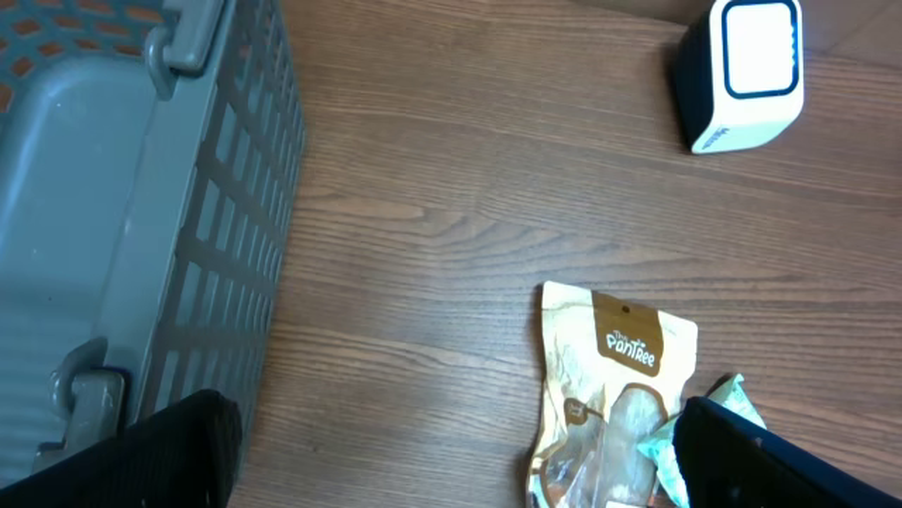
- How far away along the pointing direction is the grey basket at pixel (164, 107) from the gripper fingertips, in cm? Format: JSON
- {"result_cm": 9.8}
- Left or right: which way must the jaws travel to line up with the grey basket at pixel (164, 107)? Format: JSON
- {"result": "left"}
